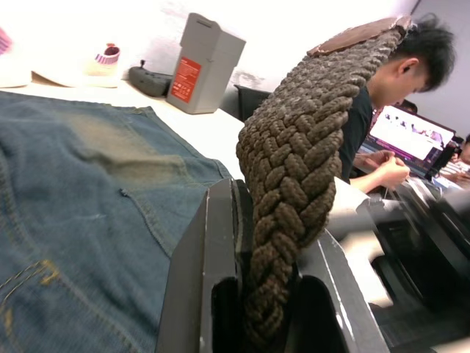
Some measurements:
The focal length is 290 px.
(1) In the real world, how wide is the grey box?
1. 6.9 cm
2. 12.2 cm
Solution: 2
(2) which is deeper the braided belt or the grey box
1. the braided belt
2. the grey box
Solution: 2
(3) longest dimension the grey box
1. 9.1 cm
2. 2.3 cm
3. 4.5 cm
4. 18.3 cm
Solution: 4
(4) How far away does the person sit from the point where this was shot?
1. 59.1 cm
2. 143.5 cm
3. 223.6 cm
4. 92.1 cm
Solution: 4
